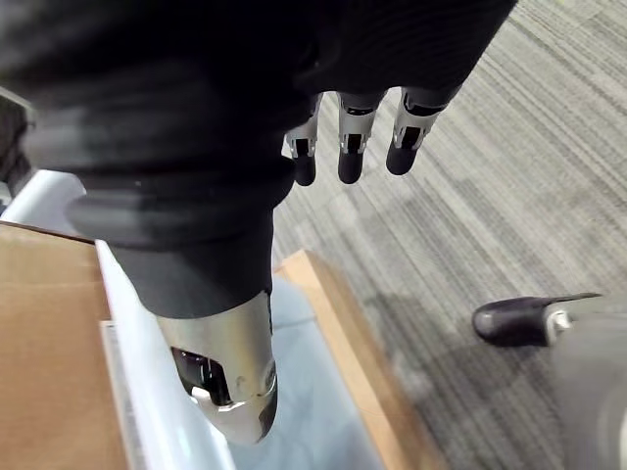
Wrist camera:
Input: Based on this photo, what's the distance between the point at (516, 414) and the point at (315, 292)? (in centimetres) Reply in plain English.
Output: roughly 36.0 cm
Input: Judging from the image, how far is the point at (450, 117) from the point at (536, 258)? (in centimetres) Reply in plain English.
Output: It's about 31.8 cm.
Input: What's the as-the-crow-flies distance from the point at (417, 223) to the point at (459, 308)? (in centimetres) Reply in plain English.
Output: Close to 17.2 cm.
Input: Work out whether the point at (536, 258) or the point at (362, 136) is the more distant one. Reply in plain English.
Output: The point at (536, 258), by depth.
Input: Depth of the point at (450, 117) minus depth of the point at (459, 308)? (in centimetres) Reply in plain English.
Output: 9.1 cm farther.
Input: Give the depth of the point at (516, 414) relative to the camera. (in centimetres) Reply in plain English.
Output: Roughly 45.3 cm.
